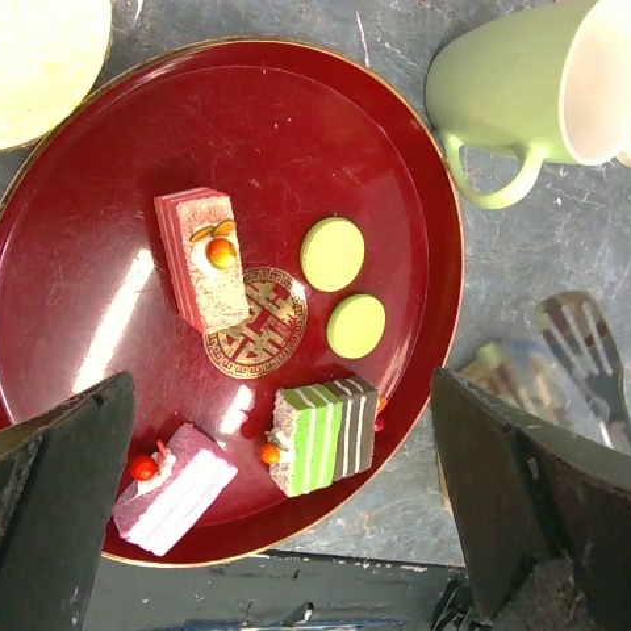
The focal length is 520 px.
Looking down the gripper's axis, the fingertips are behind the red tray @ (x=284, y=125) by 17.9 centimetres.
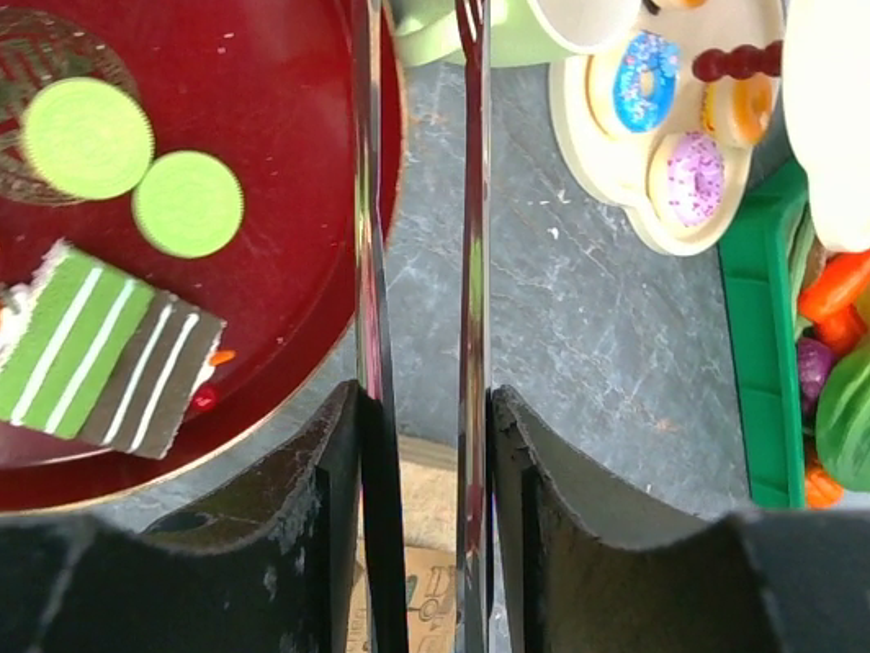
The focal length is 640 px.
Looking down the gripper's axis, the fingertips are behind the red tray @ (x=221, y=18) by 19.4 centimetres.
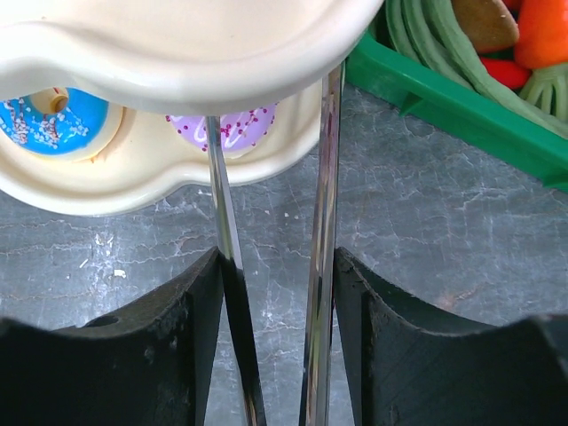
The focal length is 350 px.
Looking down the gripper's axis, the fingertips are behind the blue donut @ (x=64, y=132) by 7.7 centimetres.
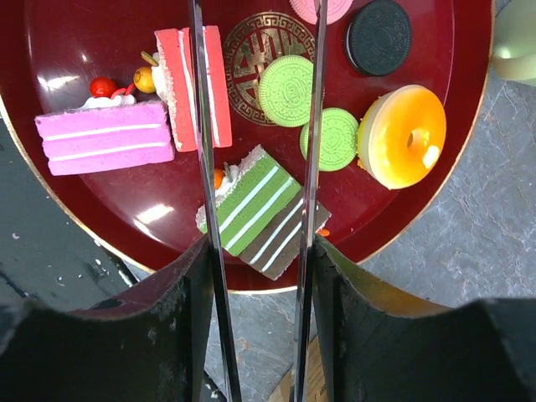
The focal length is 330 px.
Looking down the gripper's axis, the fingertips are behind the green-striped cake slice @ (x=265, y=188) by 5.7 centimetres.
